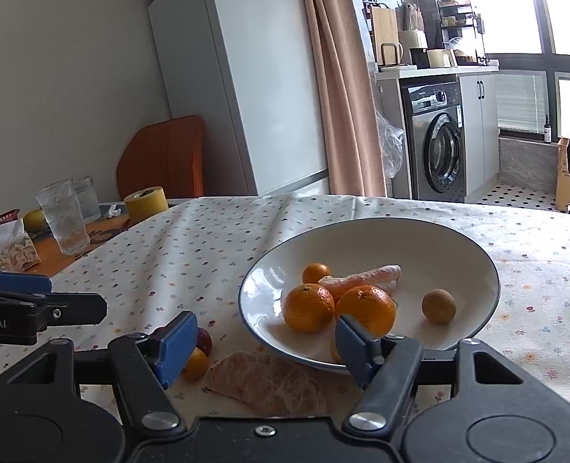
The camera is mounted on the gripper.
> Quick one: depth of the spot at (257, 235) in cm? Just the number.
46.6
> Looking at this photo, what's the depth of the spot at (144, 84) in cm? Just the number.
131.4
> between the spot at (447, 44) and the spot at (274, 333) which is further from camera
spot at (447, 44)
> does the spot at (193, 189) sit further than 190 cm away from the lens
no
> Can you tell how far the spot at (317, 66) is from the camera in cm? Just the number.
116.4
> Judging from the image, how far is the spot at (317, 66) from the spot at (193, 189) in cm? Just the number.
61.8
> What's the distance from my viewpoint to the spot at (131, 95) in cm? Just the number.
129.5
